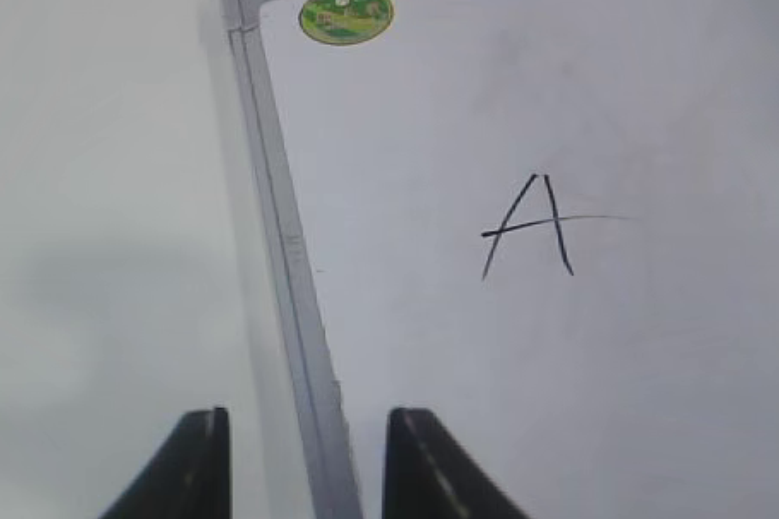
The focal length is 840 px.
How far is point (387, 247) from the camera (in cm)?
38.6
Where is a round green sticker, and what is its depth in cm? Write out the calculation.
Location: (344, 14)
Endpoints: (300, 15), (392, 15)
Apparent size = 392 − 300 = 92 px
Physical size ≈ 5.4 cm
Distance = focal length × physical size / apparent size = 840 × 5.4 / 92 = 49.3 cm
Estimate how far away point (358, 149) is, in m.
0.42
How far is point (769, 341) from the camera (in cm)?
34.0
